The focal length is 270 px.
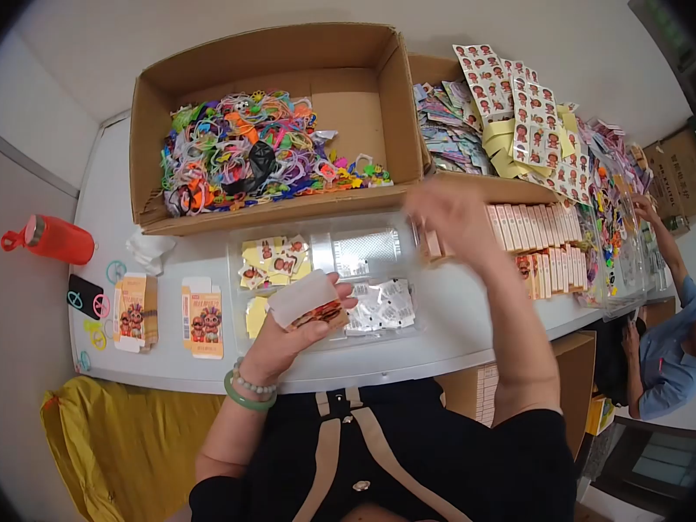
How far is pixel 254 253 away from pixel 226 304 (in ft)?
0.348

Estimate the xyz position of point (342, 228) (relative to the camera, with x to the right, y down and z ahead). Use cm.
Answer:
(-1.0, -5.9, 47.7)

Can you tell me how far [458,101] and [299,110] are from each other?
1.089ft

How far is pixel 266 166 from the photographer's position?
37.0cm

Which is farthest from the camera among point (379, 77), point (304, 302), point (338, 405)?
point (379, 77)

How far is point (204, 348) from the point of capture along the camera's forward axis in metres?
0.412

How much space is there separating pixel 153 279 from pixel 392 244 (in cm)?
46.5

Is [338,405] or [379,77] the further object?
[379,77]

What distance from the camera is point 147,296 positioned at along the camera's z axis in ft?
1.259

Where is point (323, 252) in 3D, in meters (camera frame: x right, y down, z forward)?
(-0.039, -0.014, 0.427)

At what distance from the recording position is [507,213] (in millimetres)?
444

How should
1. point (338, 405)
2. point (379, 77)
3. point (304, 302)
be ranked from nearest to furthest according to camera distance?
point (304, 302)
point (338, 405)
point (379, 77)

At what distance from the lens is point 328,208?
351 millimetres

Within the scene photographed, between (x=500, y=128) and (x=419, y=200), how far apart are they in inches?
12.21

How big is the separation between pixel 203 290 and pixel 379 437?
0.376 meters

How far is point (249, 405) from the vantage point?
0.978 feet

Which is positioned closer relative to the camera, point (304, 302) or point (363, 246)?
point (304, 302)

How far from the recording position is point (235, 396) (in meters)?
0.296

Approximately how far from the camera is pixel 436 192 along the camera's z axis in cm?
25.0

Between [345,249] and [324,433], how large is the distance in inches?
11.97

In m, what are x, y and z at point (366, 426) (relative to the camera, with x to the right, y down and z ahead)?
(0.023, 0.201, 0.278)

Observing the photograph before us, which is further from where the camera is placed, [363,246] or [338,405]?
[363,246]

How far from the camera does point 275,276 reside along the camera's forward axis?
0.430 meters
